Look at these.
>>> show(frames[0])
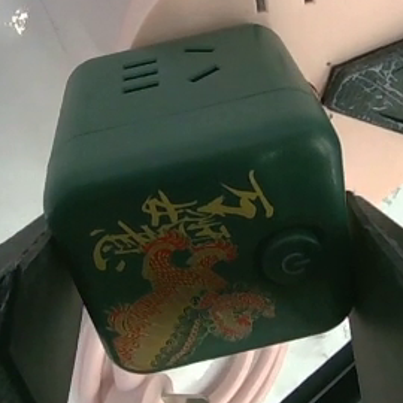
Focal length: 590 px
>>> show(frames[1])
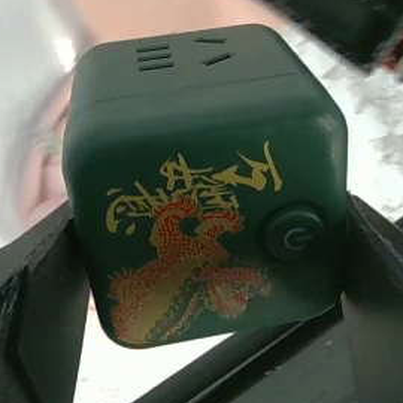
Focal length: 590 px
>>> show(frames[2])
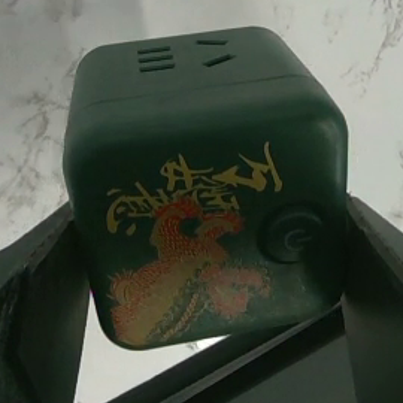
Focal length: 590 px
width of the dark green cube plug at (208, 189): 5 centimetres
